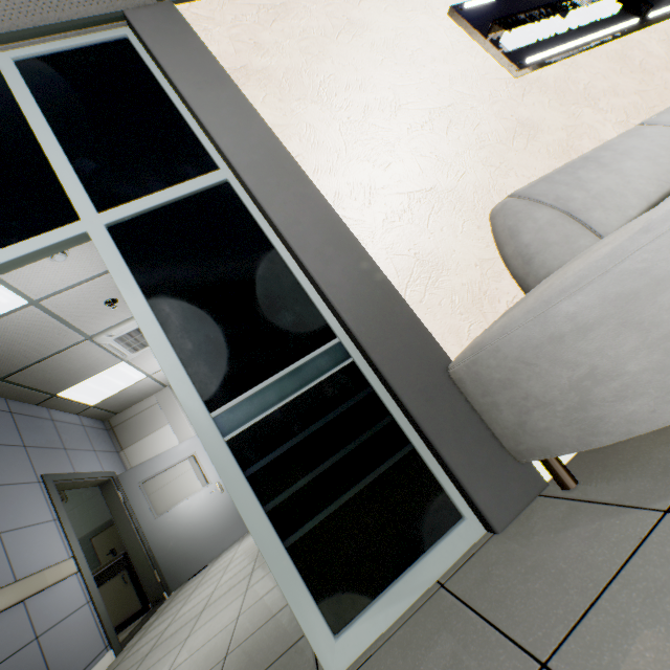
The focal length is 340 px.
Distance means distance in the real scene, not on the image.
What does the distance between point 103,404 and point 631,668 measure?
281 inches

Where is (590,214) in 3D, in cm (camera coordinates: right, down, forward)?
(114, -54, 150)

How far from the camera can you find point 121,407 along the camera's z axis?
653 centimetres

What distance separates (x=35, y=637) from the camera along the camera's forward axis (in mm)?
2906

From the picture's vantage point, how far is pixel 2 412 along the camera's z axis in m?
4.06

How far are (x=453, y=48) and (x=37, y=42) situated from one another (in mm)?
2552

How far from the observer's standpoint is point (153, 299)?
147cm

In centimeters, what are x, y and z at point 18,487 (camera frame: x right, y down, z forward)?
(-345, 166, 365)

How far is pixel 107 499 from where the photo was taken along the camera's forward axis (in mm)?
5461

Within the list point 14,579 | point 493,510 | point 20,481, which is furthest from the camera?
point 20,481

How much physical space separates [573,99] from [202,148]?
2.48 m

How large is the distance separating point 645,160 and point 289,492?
2.36m

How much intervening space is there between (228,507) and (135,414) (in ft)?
8.73

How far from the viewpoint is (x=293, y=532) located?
123 centimetres

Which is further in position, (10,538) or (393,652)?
(10,538)

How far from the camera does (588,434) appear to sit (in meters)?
1.01

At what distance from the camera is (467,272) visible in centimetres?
166

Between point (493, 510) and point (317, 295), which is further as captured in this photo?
point (317, 295)

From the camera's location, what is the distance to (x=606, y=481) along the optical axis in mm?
1114

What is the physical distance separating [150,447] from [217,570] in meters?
2.98

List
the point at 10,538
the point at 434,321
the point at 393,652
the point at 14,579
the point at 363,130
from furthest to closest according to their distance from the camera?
the point at 10,538 → the point at 14,579 → the point at 363,130 → the point at 434,321 → the point at 393,652

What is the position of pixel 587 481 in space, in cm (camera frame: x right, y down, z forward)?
(89, 51, 118)

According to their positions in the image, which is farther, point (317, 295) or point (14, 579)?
point (14, 579)
